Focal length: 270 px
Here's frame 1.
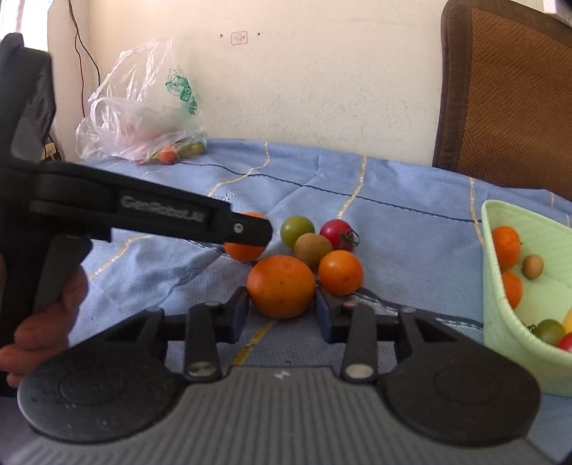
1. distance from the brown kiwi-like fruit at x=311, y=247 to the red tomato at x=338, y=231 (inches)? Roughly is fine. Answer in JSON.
{"value_in": 1}
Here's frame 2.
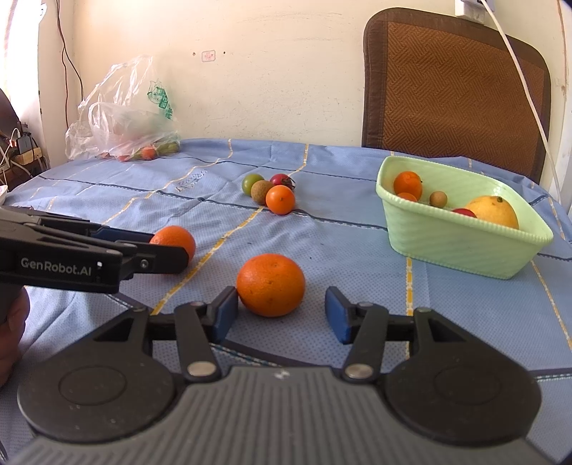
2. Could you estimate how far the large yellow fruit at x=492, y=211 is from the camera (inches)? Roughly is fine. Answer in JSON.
{"value_in": 7}
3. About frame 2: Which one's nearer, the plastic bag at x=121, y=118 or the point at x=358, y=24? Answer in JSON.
{"value": "point at x=358, y=24"}
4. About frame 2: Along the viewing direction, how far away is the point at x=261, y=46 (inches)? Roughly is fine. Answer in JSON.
{"value_in": 16}
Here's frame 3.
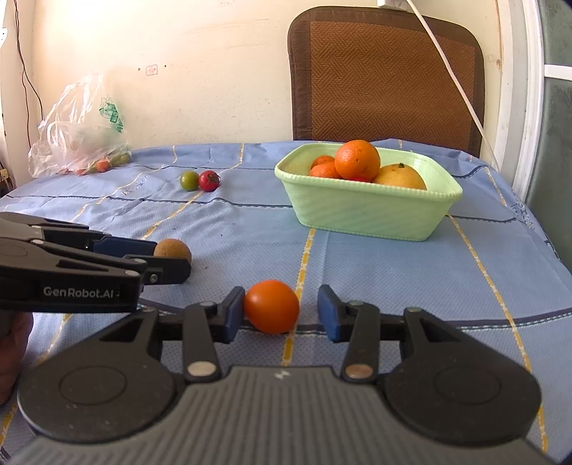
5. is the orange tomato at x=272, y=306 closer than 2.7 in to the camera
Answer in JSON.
{"value": false}
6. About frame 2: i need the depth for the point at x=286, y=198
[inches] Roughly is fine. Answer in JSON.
{"value_in": 10}
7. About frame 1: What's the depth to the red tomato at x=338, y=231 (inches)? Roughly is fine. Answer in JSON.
{"value_in": 8}
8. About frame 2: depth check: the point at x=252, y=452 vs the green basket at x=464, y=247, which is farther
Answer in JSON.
{"value": "green basket at x=464, y=247"}
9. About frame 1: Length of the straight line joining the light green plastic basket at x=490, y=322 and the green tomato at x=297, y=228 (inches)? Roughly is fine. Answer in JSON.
{"value_in": 6}
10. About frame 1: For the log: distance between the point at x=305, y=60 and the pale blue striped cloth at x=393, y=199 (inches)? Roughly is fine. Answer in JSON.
{"value_in": 9}
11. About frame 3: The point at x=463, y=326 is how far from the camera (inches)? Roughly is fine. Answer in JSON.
{"value_in": 5}
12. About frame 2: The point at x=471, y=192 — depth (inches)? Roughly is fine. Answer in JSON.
{"value_in": 11}
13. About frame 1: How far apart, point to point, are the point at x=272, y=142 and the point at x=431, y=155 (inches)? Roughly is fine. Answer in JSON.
{"value_in": 10}
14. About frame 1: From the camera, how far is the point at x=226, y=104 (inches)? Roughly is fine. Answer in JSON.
{"value_in": 17}
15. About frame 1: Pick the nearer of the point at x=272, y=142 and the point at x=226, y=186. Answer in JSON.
{"value": "point at x=226, y=186"}
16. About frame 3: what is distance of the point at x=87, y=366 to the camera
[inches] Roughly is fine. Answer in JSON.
{"value_in": 2}
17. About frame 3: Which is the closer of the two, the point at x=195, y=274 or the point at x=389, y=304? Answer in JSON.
{"value": "point at x=389, y=304"}
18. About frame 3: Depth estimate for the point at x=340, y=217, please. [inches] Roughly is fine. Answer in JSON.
{"value_in": 9}
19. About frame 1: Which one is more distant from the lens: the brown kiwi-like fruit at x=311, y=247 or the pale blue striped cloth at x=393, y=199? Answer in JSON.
{"value": "pale blue striped cloth"}
